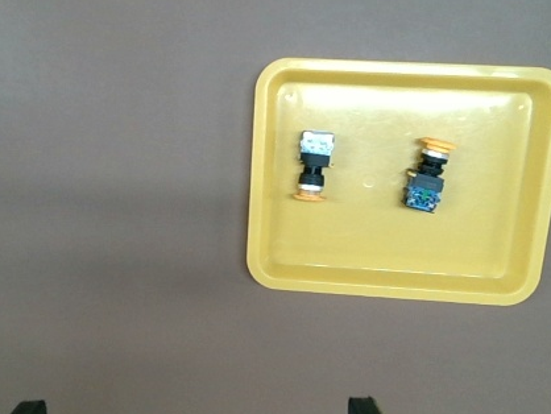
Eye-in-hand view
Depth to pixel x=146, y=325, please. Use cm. Somewhere near 64.5 cm.
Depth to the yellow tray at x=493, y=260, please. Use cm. Somewhere near 62.2 cm.
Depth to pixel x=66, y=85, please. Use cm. Somewhere near 59.9 cm.
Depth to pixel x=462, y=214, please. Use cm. Somewhere near 61.4 cm.
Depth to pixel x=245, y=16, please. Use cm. Somewhere near 58.3 cm.
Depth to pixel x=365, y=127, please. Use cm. Somewhere near 60.1 cm.
